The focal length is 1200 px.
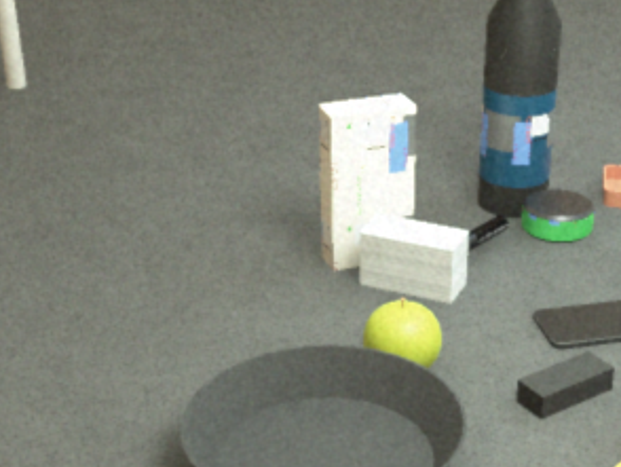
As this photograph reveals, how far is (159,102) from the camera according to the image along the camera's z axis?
1.83m

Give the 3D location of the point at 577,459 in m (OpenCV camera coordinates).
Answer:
(0.232, 0.196, 1.018)

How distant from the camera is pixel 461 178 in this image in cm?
156.4

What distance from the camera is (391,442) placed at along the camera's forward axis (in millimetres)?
1042

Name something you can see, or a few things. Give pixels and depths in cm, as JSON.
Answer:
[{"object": "can", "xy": [558, 216], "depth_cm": 137.6}]

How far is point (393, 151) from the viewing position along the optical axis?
1301mm

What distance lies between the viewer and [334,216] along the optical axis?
1.31 metres

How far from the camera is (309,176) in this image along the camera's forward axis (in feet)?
5.17

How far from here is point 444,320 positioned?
1.24 m

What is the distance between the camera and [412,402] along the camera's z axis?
1074mm
